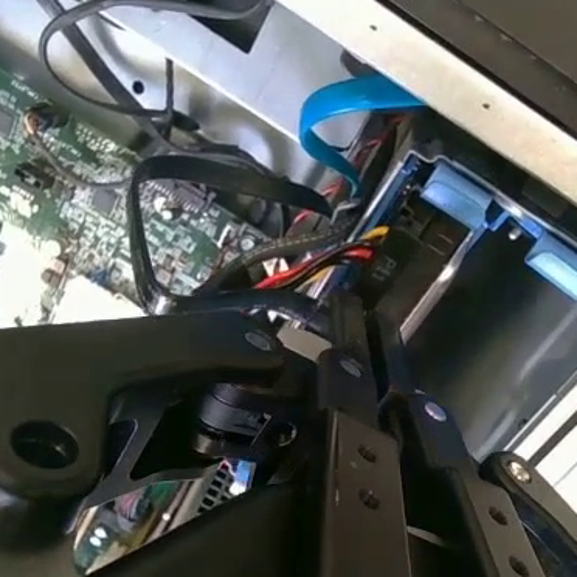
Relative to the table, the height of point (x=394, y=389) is 19 centimeters.
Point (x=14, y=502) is 25 centimeters above the table.
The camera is 30 centimeters above the table.
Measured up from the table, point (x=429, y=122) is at 14 centimeters.
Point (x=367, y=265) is 14 centimeters above the table.
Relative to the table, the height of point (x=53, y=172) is 0 centimeters.
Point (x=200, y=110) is 0 centimeters above the table.
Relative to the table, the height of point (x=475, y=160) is 15 centimeters.
